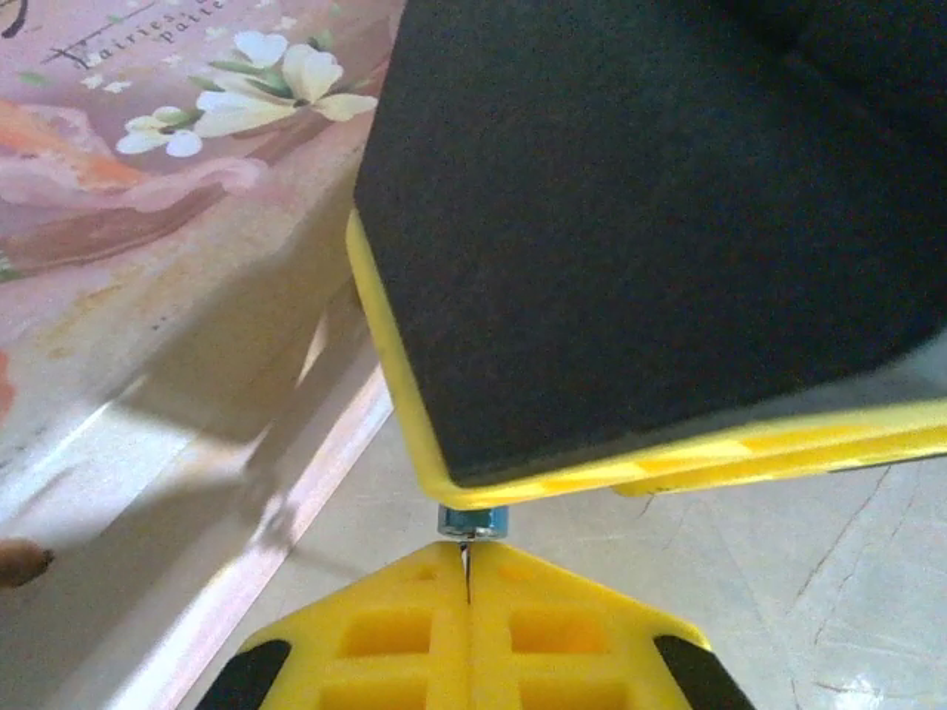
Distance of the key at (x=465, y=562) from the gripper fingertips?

1.1cm.

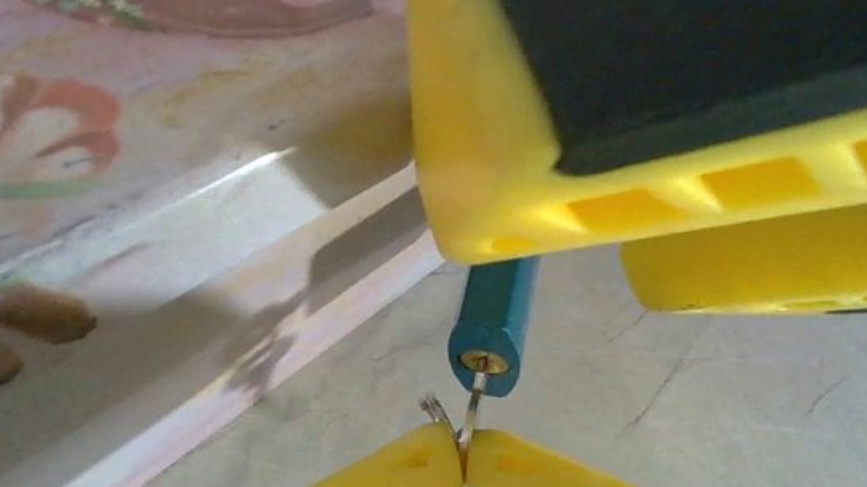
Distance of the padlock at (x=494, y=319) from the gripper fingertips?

2.3cm.

